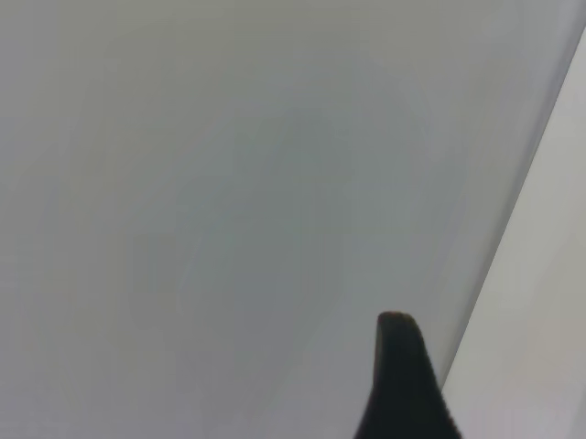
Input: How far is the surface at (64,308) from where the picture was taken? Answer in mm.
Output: It's 463 mm away.
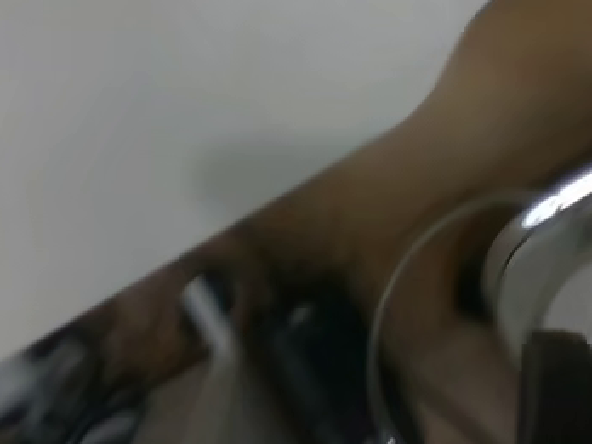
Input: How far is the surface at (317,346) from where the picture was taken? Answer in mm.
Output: It's 1281 mm away.
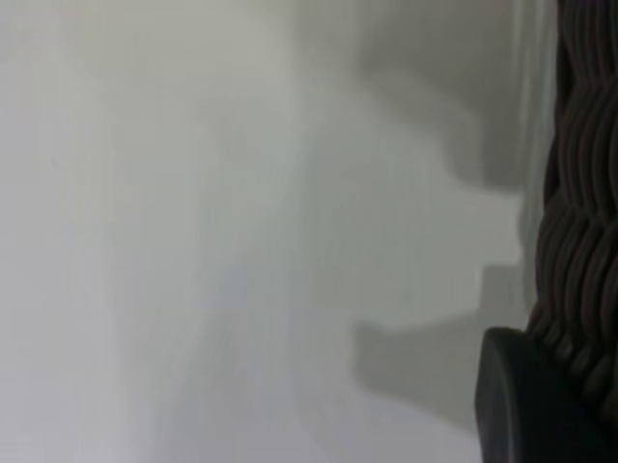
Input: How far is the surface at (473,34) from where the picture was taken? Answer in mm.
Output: It's 187 mm away.
